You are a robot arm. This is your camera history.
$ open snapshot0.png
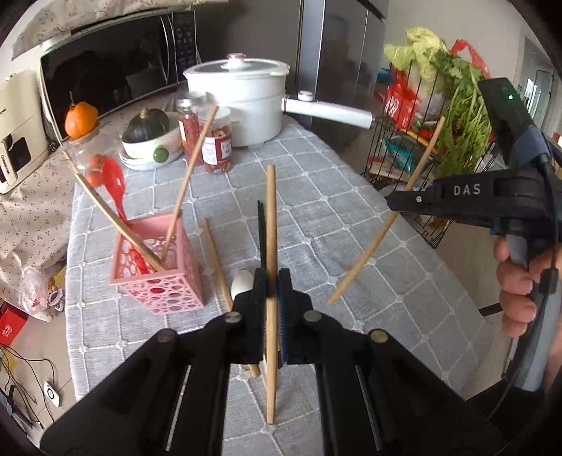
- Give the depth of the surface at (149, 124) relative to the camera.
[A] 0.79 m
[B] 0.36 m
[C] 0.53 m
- B
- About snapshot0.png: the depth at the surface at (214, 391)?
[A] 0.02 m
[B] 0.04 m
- B
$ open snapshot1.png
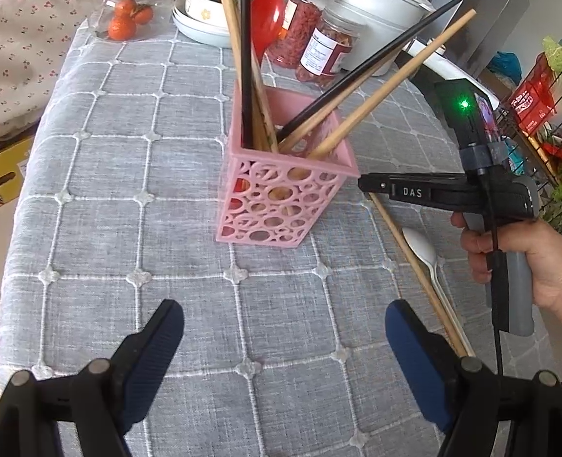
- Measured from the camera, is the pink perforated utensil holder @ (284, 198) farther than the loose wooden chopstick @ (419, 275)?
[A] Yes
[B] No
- B
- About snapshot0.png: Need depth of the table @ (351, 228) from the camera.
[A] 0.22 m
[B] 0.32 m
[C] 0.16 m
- B
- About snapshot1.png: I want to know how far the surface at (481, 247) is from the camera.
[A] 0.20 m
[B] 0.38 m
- A
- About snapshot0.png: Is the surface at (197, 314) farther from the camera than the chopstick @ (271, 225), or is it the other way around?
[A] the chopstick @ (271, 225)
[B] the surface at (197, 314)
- B
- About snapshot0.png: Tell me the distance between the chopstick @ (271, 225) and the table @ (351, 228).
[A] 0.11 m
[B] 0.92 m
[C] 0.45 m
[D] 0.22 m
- D
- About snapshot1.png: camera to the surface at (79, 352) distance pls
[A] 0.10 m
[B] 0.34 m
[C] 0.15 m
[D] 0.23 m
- C
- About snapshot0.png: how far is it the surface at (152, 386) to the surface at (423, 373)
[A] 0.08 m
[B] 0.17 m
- A
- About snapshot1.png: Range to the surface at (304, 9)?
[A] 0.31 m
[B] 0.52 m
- A
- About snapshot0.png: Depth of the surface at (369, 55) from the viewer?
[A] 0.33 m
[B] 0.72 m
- B
